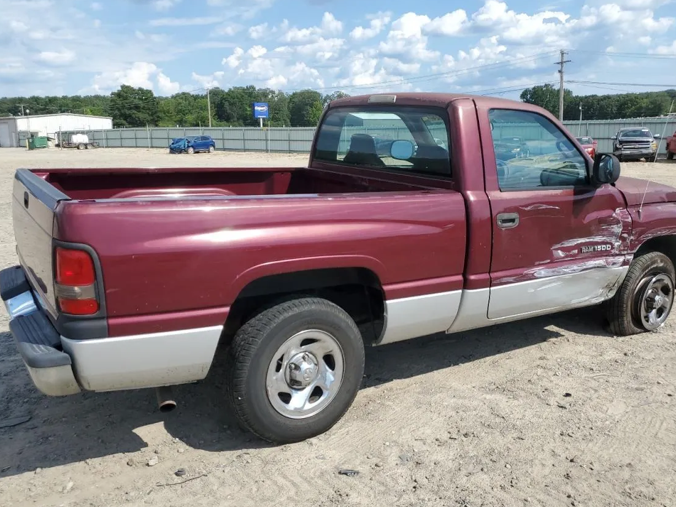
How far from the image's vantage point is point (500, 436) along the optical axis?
354 cm

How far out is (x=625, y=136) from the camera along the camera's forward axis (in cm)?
2889

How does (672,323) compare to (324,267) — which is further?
(672,323)

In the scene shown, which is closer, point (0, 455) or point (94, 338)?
point (94, 338)

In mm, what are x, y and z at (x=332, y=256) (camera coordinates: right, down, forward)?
(-27, 16, 3249)

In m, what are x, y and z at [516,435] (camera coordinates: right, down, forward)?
(1.02, 1.04, 3.55)

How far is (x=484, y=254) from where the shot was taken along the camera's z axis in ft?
12.5

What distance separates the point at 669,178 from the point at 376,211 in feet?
67.2

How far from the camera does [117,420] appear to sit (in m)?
3.70

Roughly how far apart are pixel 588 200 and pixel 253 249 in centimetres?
254

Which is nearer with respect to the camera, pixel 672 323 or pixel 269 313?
pixel 269 313

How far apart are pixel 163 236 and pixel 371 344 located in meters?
1.62

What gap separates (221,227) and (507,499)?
1.89 metres

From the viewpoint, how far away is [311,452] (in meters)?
3.38

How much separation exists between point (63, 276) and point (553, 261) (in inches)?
119

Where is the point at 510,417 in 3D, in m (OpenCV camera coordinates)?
(1.05, 0.99, 3.76)

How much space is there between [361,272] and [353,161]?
151 cm

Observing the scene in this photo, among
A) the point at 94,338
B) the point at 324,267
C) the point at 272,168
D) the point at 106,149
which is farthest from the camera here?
the point at 106,149

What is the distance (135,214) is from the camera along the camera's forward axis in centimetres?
276

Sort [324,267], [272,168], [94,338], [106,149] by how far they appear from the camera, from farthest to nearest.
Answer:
[106,149] > [272,168] > [324,267] > [94,338]

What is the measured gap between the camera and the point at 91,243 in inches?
106

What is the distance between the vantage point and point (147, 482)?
3.10 m

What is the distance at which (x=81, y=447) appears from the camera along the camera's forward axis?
3.41 meters
